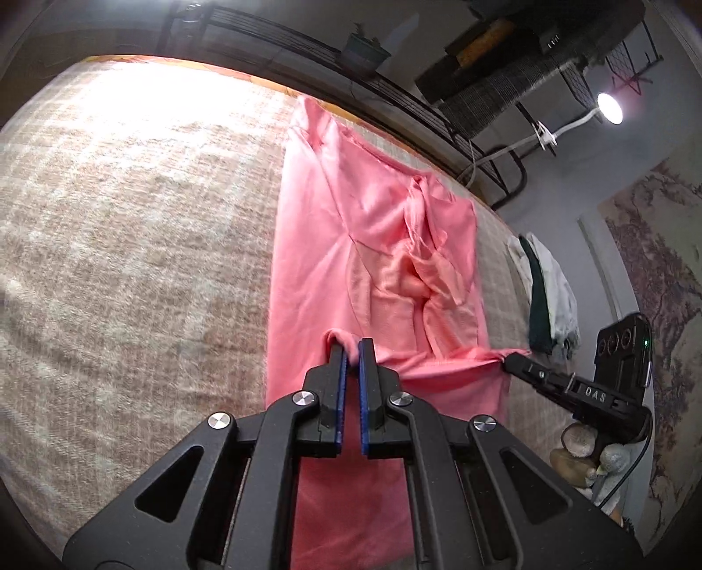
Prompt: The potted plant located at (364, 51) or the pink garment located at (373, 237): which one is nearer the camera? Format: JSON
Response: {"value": "pink garment"}

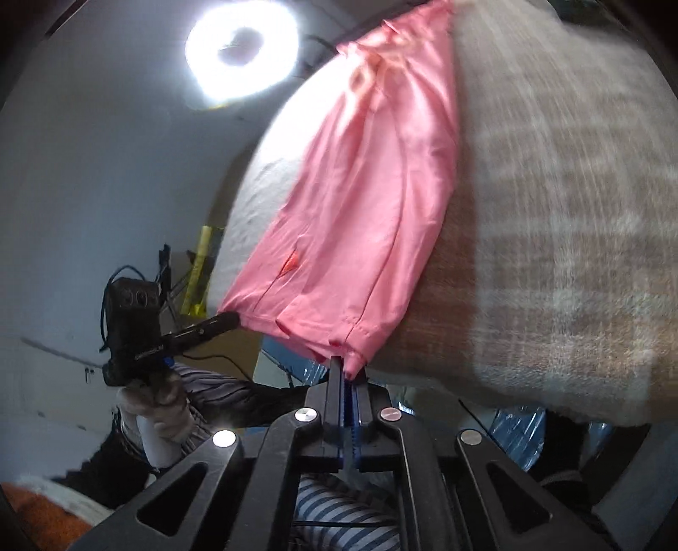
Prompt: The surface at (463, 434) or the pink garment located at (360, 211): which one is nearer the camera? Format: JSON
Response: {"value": "surface at (463, 434)"}

